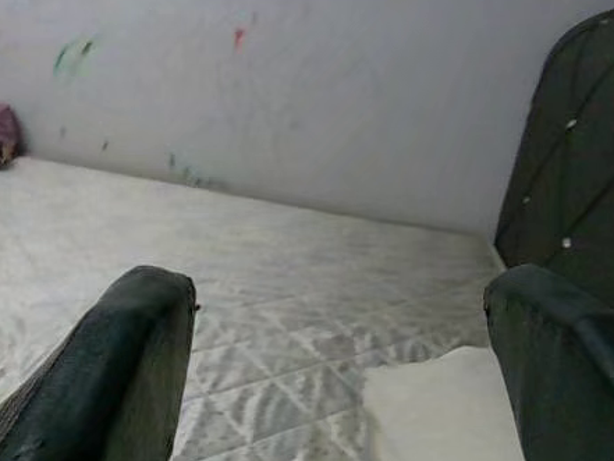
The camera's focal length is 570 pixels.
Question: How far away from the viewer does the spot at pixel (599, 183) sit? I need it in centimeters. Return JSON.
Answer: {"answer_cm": 85}

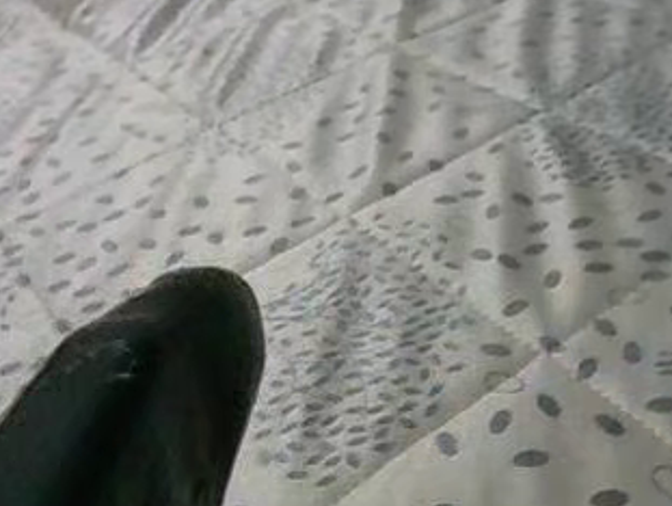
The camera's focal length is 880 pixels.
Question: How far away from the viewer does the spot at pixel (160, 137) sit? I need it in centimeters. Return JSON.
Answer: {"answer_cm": 39}

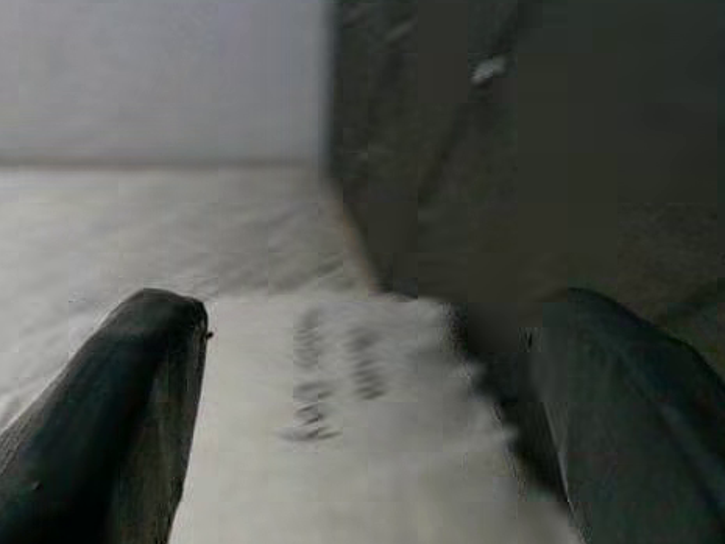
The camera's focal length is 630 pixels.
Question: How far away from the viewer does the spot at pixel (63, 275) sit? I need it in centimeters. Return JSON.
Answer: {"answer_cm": 85}

